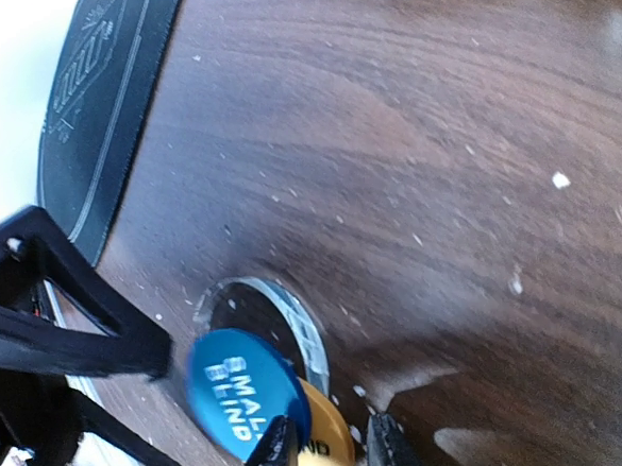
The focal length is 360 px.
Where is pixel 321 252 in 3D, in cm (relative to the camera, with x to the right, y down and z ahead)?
(0.3, 0.6, 10.8)

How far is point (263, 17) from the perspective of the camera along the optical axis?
0.13 m

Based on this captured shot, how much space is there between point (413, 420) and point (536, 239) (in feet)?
0.19

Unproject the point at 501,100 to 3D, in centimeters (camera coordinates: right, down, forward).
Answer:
(4.5, -3.2, 7.4)

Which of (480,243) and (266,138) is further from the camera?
(266,138)

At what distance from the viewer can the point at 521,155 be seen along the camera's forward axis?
72 mm

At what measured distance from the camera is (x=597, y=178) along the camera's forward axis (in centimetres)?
6.1

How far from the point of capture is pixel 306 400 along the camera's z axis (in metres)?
0.09

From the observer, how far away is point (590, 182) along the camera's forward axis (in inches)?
2.42

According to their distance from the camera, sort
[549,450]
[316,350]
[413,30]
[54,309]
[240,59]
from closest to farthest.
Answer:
[549,450]
[413,30]
[316,350]
[240,59]
[54,309]

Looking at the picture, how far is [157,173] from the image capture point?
0.17 meters

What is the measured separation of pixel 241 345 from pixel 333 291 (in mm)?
31

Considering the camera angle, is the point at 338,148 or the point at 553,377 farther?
the point at 338,148

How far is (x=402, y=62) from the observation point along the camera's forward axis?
0.09 m

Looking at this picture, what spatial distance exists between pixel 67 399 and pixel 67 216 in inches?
8.56

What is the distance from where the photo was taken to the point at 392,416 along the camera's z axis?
0.280 feet

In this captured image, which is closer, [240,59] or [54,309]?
[240,59]

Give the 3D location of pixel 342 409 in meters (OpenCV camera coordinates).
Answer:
(0.009, 0.054, 0.102)

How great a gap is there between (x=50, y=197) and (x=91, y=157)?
0.19 metres

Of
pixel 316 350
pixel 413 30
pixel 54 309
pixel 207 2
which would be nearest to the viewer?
pixel 413 30

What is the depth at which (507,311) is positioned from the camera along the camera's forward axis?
2.90 inches

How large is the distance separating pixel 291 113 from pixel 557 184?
0.08 m

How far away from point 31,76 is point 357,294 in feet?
2.19
